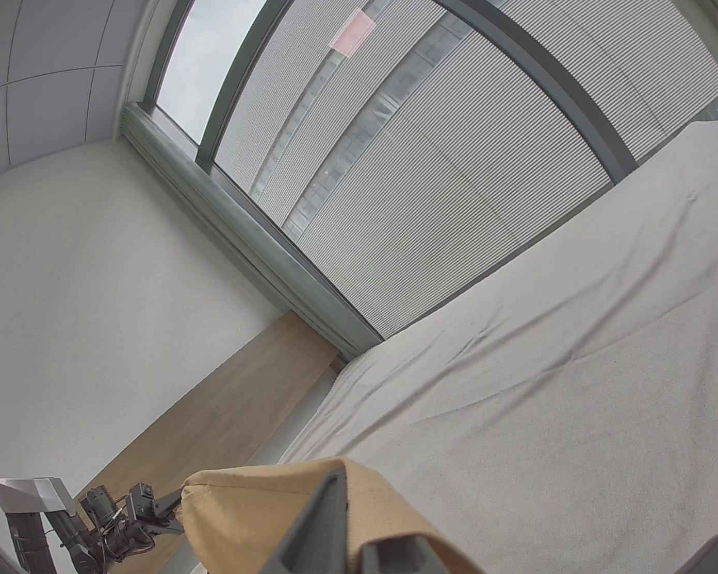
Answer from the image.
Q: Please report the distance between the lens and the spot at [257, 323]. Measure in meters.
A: around 1.425 m
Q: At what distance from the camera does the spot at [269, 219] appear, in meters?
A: around 1.548 m
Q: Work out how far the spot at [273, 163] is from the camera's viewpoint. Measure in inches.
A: around 54.4 in
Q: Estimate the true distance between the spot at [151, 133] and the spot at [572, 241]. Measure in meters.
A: around 2.243 m
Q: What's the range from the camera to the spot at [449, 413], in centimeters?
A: around 47.4 cm
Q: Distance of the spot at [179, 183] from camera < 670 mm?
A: no
